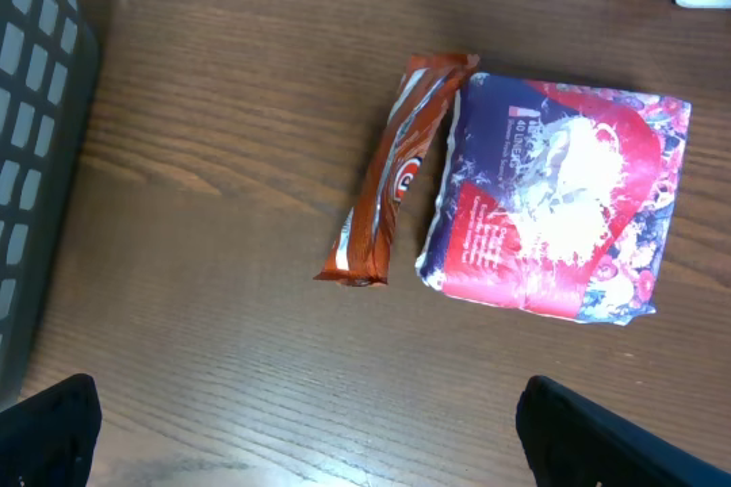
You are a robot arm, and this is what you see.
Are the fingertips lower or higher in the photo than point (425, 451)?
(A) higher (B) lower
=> (A)
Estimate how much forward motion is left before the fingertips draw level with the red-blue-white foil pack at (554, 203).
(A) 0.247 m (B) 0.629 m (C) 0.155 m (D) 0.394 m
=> (C)
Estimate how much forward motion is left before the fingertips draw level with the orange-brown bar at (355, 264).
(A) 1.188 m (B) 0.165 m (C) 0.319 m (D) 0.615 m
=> (B)
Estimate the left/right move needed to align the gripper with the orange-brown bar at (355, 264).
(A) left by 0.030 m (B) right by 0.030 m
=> (B)
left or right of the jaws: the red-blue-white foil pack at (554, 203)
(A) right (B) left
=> (A)
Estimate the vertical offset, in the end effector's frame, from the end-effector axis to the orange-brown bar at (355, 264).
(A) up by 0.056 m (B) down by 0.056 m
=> (B)
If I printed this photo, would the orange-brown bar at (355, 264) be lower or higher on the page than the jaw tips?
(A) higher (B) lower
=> (A)
